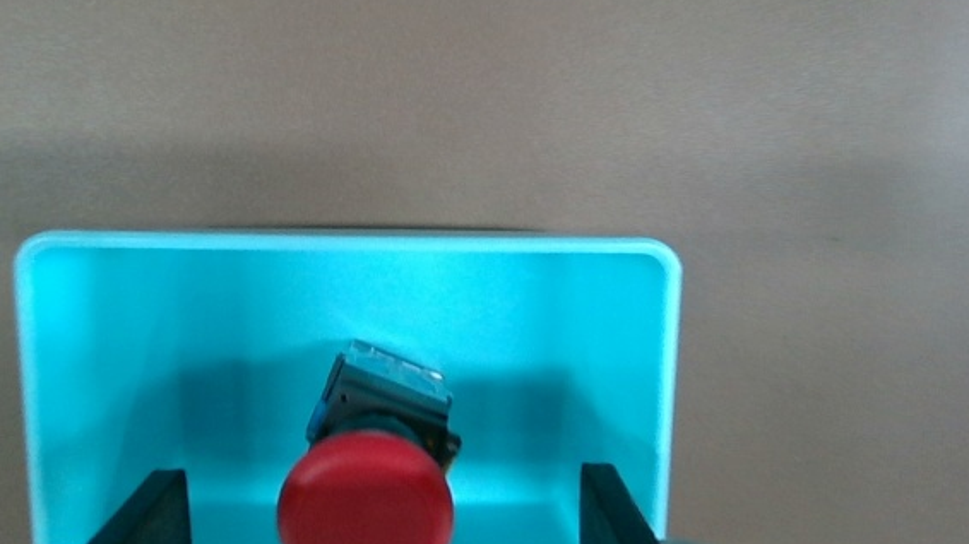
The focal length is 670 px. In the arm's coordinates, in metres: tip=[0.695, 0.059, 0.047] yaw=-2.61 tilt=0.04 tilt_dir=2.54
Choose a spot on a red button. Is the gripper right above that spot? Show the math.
Red button: pixel (365, 514)
Going straight down, the gripper lands at: (388, 482)
Error right in the image: about -0.004 m
Error up in the image: about 0.007 m (measured parallel to the ground, though from here the point appears below the landing spot)
Image right, in the arm's axes = (cos(yaw), sin(yaw)) = (cos(-2.61), sin(-2.61)) = (-0.862, -0.507)
Image up, in the arm's axes = (-sin(yaw), cos(yaw)) = (0.507, -0.862)
Move = error right * image right + error up * image up = -0.004 * (-0.862, -0.507) + 0.007 * (0.507, -0.862) = (0.007, -0.004) m
Goal = tip + move = (0.695, 0.059) + (0.007, -0.004) = (0.702, 0.055) m
Distance to move = sqrt(0.007^2 + (-0.004)^2) = 0.008 m
Lined up (within 0.02 m)? 0.008 < 0.02, so yes
